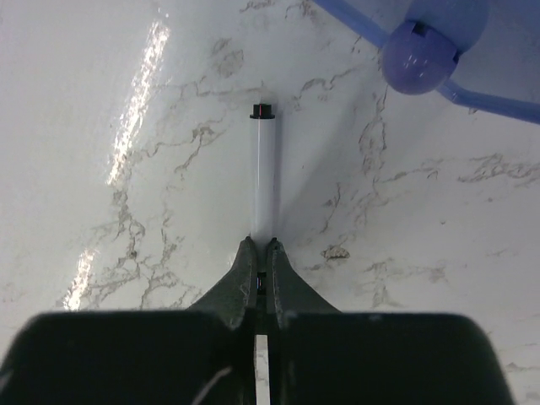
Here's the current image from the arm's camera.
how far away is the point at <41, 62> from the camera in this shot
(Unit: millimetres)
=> 126 millimetres or so.
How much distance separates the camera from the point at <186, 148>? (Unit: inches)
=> It's about 5.4 inches away.
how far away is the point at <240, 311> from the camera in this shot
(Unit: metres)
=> 0.074 metres, roughly.
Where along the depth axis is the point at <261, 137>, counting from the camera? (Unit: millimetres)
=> It's about 129 millimetres away.
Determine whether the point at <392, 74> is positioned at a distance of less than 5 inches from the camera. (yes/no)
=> Yes.
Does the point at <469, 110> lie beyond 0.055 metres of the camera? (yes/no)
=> Yes.
